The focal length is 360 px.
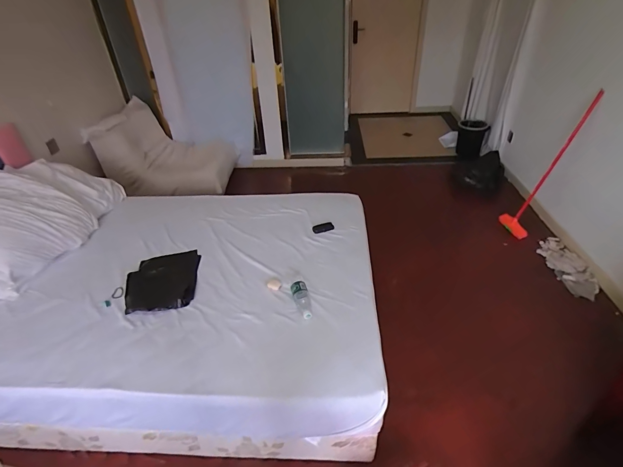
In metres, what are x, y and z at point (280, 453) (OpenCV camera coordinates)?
(-0.119, 0.834, 1.352)

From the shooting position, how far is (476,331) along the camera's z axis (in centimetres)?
231.9

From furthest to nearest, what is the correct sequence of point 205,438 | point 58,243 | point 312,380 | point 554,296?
point 554,296 → point 58,243 → point 205,438 → point 312,380

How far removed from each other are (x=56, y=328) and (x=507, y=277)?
255.2cm

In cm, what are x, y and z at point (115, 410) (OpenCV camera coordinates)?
(-69.9, 63.1, 127.1)

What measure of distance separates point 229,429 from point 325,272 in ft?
2.437

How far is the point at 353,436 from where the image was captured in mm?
1248

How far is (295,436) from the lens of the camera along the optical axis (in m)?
1.244

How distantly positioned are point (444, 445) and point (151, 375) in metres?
1.118

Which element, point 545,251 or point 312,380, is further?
point 545,251

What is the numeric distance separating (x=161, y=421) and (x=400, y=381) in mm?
963

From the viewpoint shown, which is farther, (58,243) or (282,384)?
(58,243)

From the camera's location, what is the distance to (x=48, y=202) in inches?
74.63

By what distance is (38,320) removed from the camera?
150.2cm

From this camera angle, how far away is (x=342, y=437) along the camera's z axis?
4.085 feet

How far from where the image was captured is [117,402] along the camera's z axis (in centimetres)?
124.0

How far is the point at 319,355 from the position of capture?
4.161 ft

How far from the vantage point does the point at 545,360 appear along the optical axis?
2.035 metres

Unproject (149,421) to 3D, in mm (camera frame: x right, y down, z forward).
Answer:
(-587, 679, 1288)

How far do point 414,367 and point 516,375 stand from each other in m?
0.934

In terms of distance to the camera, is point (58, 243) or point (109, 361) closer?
point (109, 361)

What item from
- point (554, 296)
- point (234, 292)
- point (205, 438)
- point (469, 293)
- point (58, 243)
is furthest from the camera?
point (469, 293)

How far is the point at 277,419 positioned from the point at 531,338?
66.99 inches
